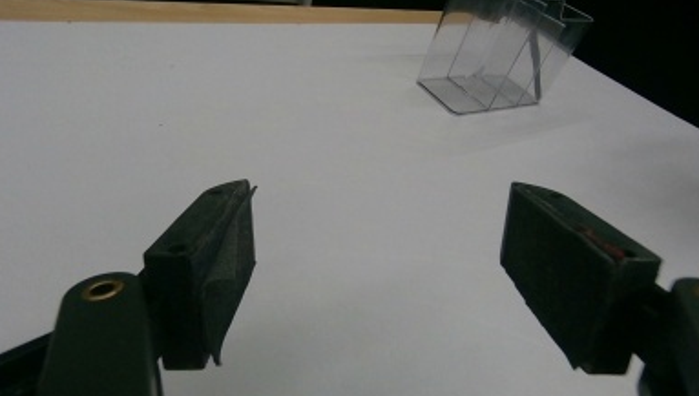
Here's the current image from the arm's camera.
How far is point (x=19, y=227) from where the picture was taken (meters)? The depth is 0.168 m.
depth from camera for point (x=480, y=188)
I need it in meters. I'd estimate 0.277 m.
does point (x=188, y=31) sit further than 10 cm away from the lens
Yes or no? yes
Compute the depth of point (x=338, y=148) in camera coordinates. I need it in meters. Somewhere near 0.268 m.
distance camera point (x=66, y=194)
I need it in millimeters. About 186 mm from the camera.
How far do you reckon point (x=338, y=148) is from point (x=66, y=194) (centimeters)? Just about 15.6 cm.
